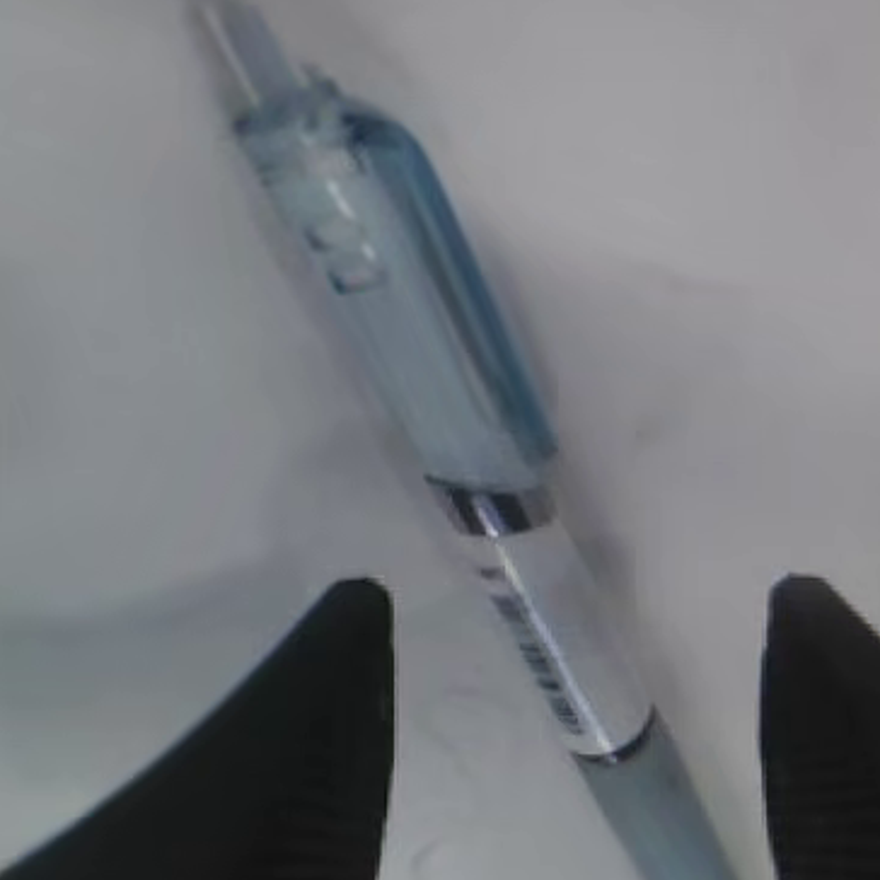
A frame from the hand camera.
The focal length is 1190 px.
wrist view, how much up or down to line the jaws with the pen at <351, 184>? (in inches) Round it. Say it as you would aloud. Up by two inches
If the gripper moves 1 inch in the direction it points, is it still short of the pen at <351, 184>, or not? Write 1 for yes and 0 for no. 0
Which side of the fingers is the pen at <351, 184> on, and how far over? (in inches) Round it. Say it as you would aloud. Left by one inch
